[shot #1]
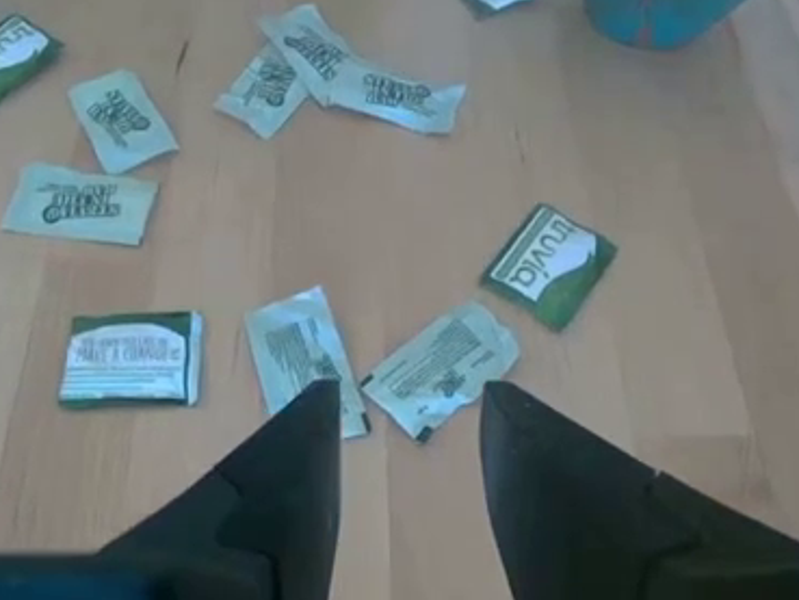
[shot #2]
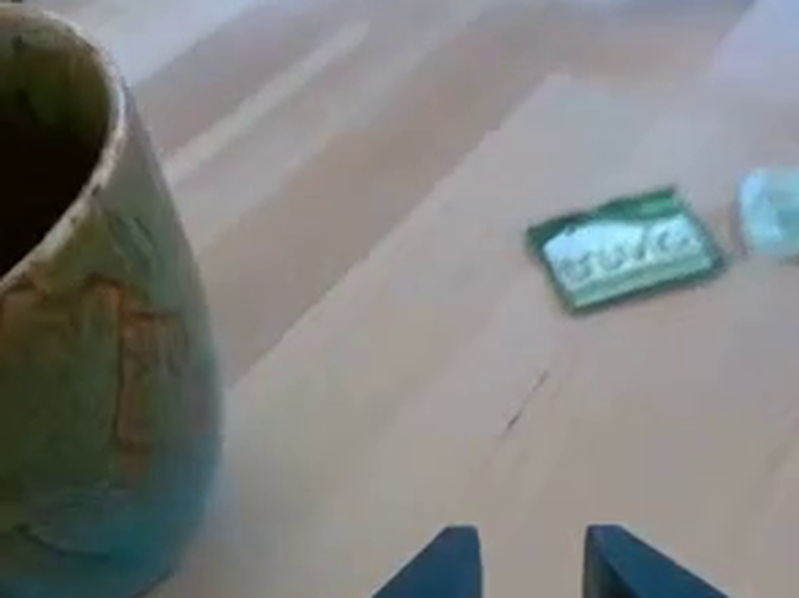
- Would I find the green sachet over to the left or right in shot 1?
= right
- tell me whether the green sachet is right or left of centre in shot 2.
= right
